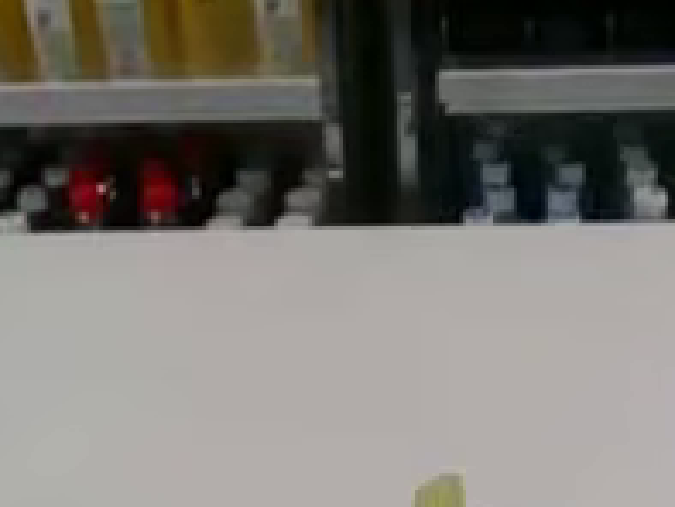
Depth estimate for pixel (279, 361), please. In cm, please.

46.6cm

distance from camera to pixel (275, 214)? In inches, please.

47.9in

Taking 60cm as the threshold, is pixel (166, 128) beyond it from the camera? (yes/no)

yes

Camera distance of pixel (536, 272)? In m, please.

0.516m

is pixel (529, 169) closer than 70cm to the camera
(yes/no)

no

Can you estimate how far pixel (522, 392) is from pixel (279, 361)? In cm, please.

10.1cm

